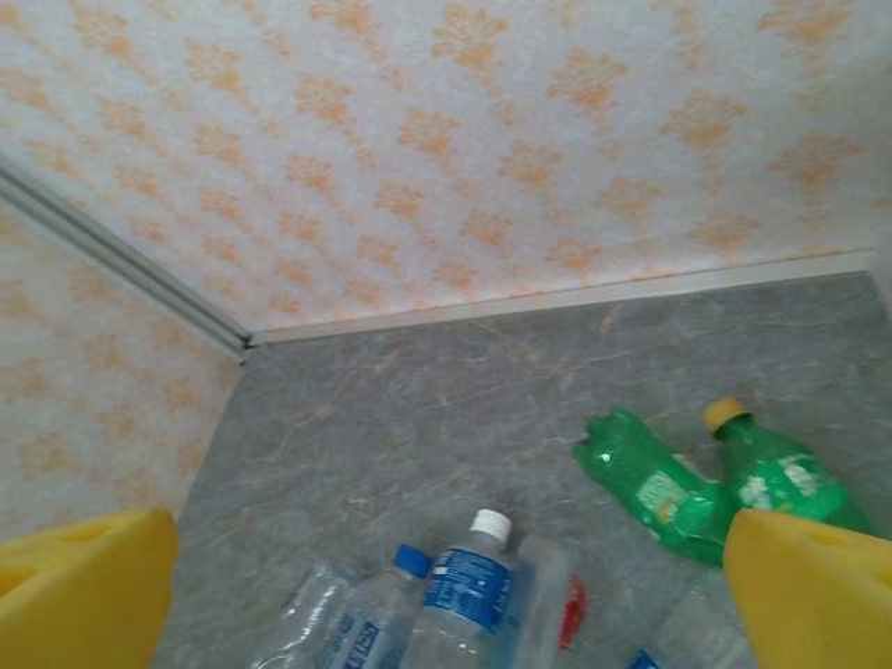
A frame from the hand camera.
Is the straight-line distance from the robot's fingertips to the green bottle located at (689, 509) at most 600 mm?
A: Yes B: No
Answer: A
Measured directly from the gripper's fingertips, is the blue-capped bottle located at (370, 640) more than 230 mm away?
A: No B: Yes
Answer: B
